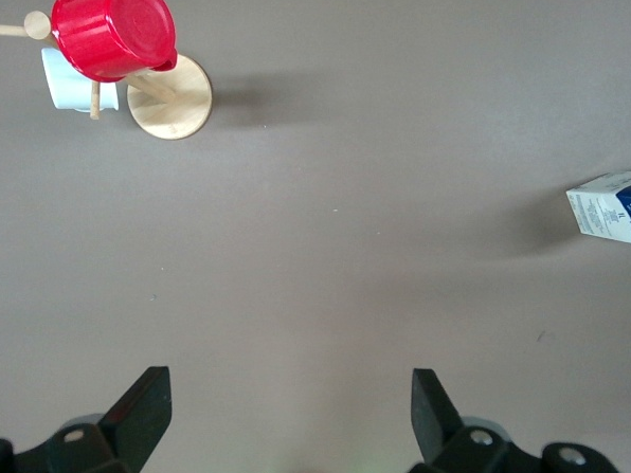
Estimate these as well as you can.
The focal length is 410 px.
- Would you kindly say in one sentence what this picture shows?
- It shows a robot gripper's view of a grey surface with mugs on a wooden stand at the upper left and a printed box at the right edge.
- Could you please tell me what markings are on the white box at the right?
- Small printed text and a dark blue patch
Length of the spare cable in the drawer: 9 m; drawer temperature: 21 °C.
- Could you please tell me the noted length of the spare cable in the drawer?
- 9 m
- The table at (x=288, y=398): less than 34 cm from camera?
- No.
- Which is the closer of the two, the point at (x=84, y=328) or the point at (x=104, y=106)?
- The point at (x=104, y=106).
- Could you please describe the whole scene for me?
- A wooden stand with a red mug and a pale, whitish-blue mug hanging on it is at the upper left of a plain grey surface. A white box with dark blue and small printed text is partly visible at the right edge. Two black gripper fingers reach in from the bottom corners.
